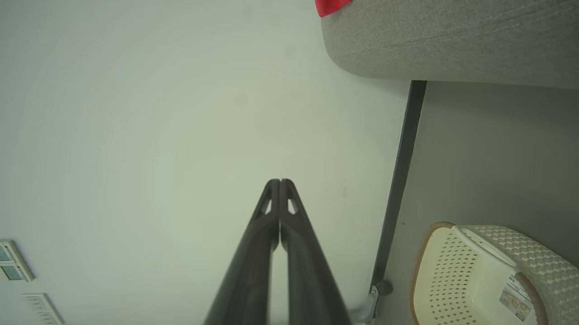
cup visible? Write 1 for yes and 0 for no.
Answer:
0
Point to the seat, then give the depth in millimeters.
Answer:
(452, 45), 183 mm
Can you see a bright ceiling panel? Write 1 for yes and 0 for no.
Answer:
0
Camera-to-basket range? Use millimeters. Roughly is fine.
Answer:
approximately 492 mm
